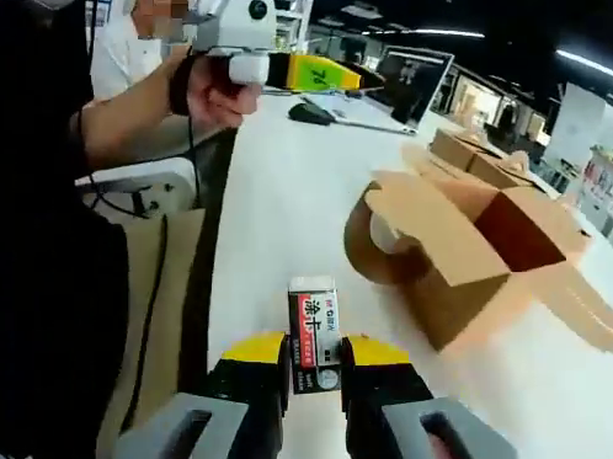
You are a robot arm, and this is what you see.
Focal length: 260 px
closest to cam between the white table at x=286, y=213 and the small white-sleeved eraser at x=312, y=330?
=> The closer one is the small white-sleeved eraser.
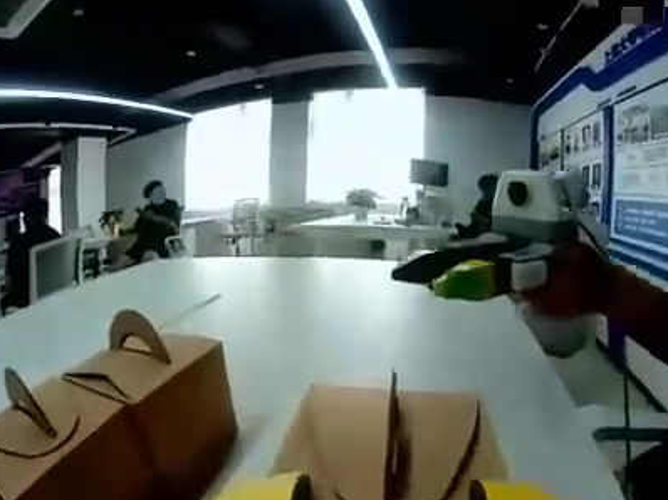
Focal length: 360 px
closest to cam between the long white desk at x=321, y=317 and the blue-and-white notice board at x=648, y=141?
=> The closer one is the long white desk.
